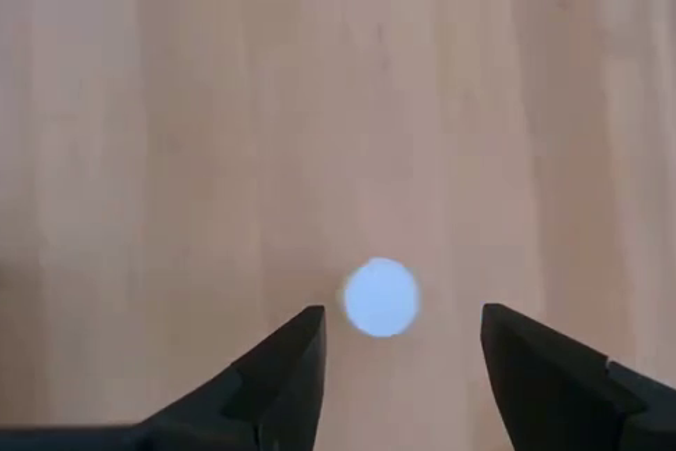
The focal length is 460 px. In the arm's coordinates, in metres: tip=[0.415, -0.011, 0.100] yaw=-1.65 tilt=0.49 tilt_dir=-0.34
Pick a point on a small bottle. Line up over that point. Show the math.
Small bottle: at (380, 298)
Where the gripper would land: (380, 316)
Gap right in the image ≈ 0.000 m
Gap up in the image ≈ 0.006 m
Image right, in the arm's axes = (cos(yaw), sin(yaw)) = (cos(-1.65), sin(-1.65)) = (-0.079, -0.997)
Image up, in the arm's axes = (-sin(yaw), cos(yaw)) = (0.997, -0.079)
Move = gap right × image right + gap up × image up = 0.000 × (-0.079, -0.997) + 0.006 × (0.997, -0.079) = (0.006, 0.000) m
Goal = tip + move = (0.415, -0.011) + (0.006, 0.000) = (0.421, -0.011) m
Distance to move = √(0.006² + 0.000²) = 0.006 m
Lined up before moving (within 0.02 m)? 0.006 < 0.02, so yes
